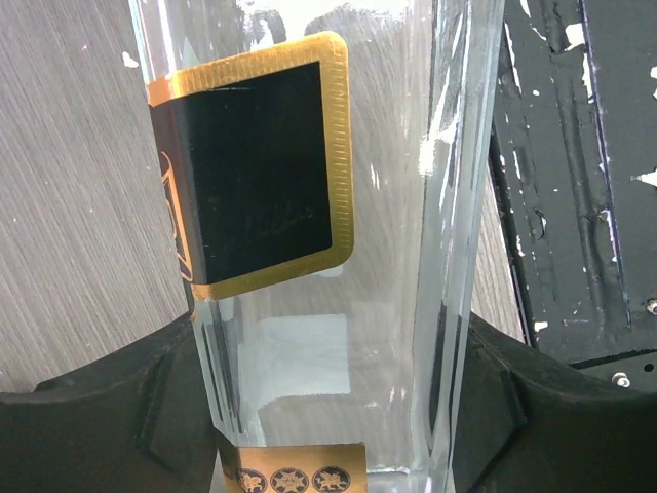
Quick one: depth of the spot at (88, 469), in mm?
It's about 63 millimetres away.
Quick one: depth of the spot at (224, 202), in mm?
It's about 80 millimetres away.
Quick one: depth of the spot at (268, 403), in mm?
It's about 92 millimetres away.
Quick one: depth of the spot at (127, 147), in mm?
It's about 280 millimetres away.
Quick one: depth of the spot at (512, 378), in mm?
It's about 77 millimetres away.
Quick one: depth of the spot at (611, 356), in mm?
It's about 289 millimetres away.
